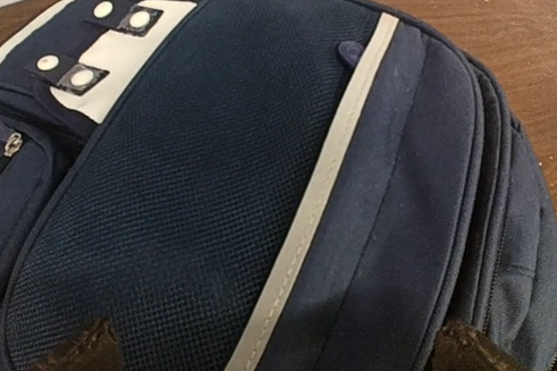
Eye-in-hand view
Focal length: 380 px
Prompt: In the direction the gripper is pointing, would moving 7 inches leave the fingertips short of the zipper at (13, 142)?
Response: no

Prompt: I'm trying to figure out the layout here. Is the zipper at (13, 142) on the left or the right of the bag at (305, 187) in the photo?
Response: left

